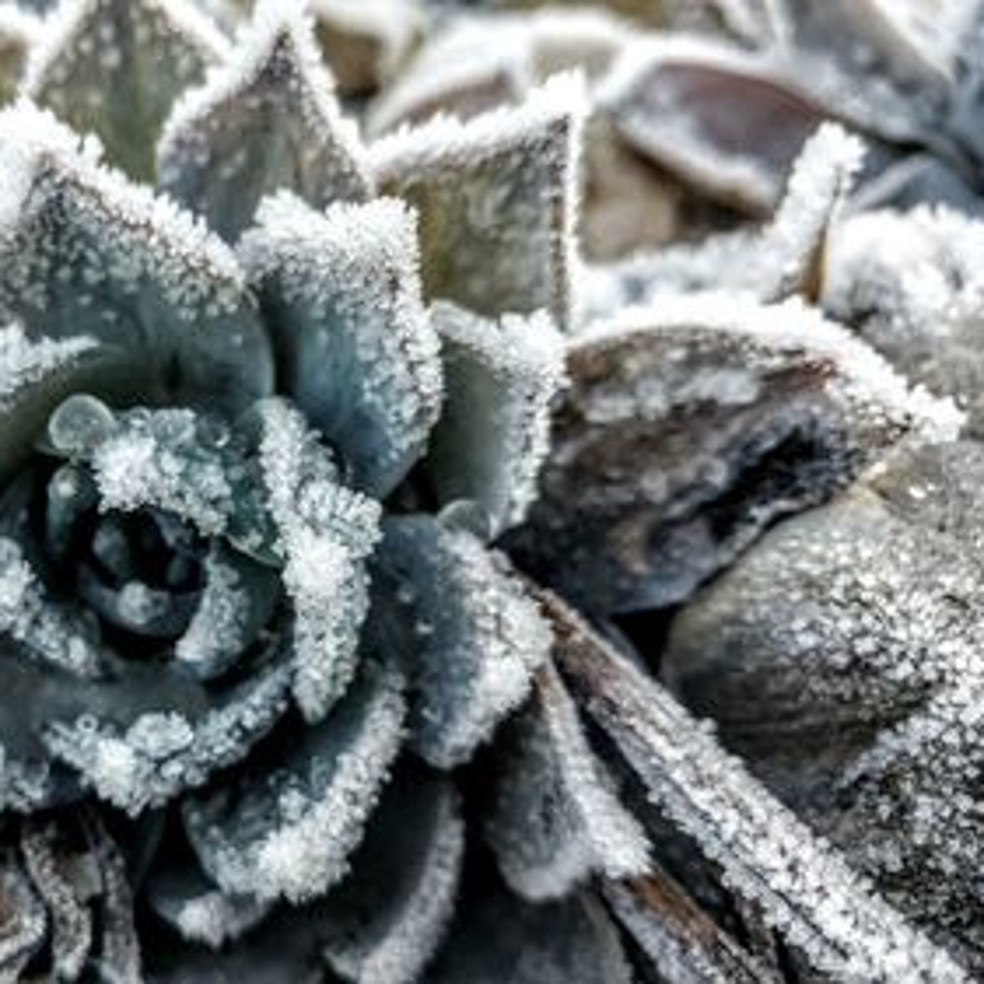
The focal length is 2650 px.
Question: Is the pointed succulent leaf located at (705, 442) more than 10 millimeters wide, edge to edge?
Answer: Yes

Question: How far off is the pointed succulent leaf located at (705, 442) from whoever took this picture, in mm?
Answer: I'd estimate 251 millimeters.

